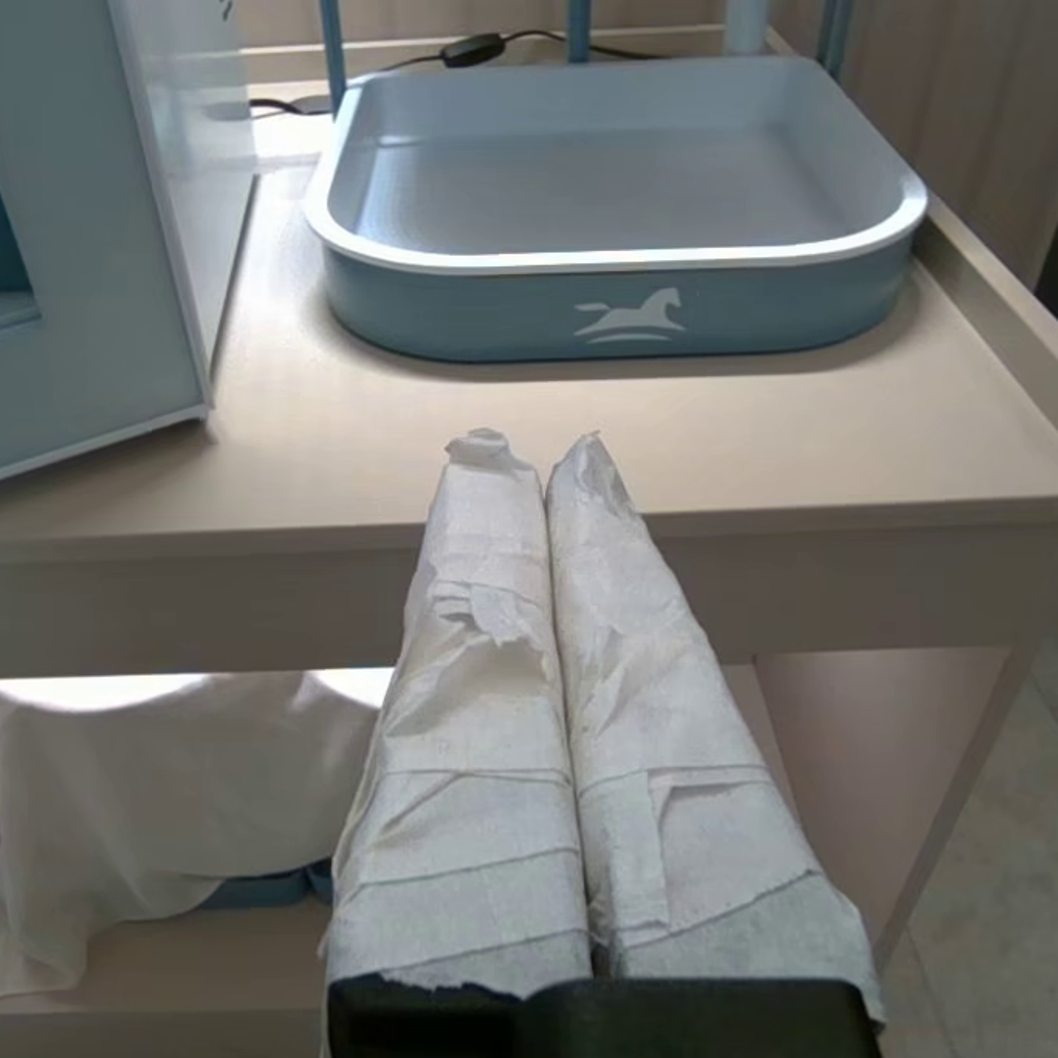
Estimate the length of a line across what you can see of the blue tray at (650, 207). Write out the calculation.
Physical size ≈ 34.0 cm
Edges: (306, 225), (927, 194)
Size in the image = √((927 - 306)² + (225 - 194)²) = 622 px
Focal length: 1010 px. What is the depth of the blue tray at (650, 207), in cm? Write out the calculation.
Distance = focal length · physical size / size in the image = 1010 · 34.0 / 622 = 55.2 cm
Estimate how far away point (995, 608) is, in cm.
49.3
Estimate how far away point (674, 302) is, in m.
0.520
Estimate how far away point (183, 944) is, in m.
0.836
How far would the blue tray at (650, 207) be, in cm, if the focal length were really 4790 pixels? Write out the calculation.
Distance = focal length · physical size / size in the image = 4790 · 34.0 / 622 = 261.8 cm
